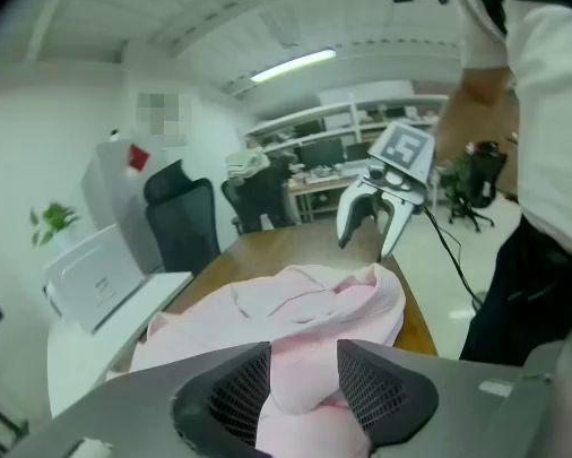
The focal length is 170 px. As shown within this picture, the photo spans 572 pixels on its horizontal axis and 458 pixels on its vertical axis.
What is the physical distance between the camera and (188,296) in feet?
1.506

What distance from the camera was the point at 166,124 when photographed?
1.419 metres

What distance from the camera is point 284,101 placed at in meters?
3.237

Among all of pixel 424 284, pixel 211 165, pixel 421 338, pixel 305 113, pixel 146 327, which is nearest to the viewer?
pixel 421 338

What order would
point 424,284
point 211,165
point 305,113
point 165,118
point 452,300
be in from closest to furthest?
point 452,300
point 424,284
point 165,118
point 211,165
point 305,113

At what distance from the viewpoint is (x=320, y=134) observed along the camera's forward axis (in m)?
2.520

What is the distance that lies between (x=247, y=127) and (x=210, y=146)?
1.458 metres

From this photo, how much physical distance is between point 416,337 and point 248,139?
3458 millimetres

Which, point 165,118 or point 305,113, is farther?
point 305,113

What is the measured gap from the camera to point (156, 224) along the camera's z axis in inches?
37.03

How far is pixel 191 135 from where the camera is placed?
173.6 centimetres

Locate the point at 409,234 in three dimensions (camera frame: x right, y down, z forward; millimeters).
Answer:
(1456, 29, 1741)

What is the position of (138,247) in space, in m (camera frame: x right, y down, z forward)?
(-0.934, 0.084, 0.902)

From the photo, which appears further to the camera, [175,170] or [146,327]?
[175,170]

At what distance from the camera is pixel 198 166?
1863 mm

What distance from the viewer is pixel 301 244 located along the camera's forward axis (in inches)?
23.05

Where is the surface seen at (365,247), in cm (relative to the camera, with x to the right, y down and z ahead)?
(23.3, 4.9, 46.7)

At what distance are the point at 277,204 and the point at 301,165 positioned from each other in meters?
1.255

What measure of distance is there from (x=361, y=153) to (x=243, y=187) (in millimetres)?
1555

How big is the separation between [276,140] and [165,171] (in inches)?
113.52

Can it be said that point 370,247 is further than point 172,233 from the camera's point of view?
No

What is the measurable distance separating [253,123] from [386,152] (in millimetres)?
3978

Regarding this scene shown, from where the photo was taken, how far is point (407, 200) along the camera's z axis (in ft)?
0.695
